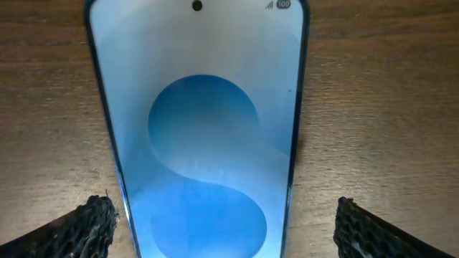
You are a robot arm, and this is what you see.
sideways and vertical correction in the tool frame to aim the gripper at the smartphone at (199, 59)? 1.0 centimeters to the left; 5.8 centimeters up
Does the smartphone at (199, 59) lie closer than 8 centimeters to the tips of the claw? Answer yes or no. Yes
